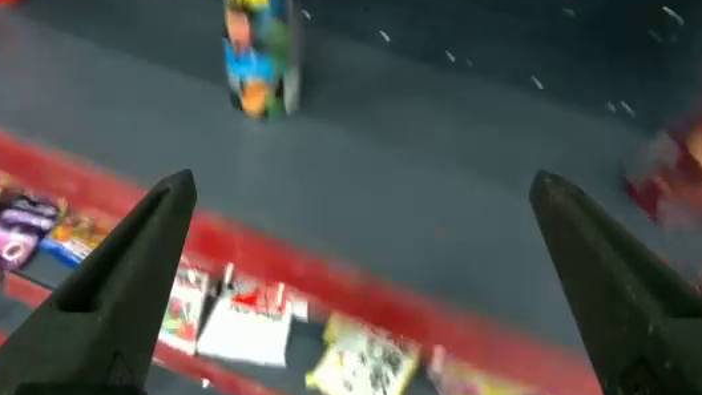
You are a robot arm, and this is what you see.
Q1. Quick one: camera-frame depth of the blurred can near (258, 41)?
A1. 0.326 m

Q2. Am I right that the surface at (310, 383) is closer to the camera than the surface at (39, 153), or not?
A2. No

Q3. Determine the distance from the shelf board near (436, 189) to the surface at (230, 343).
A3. 0.457 m

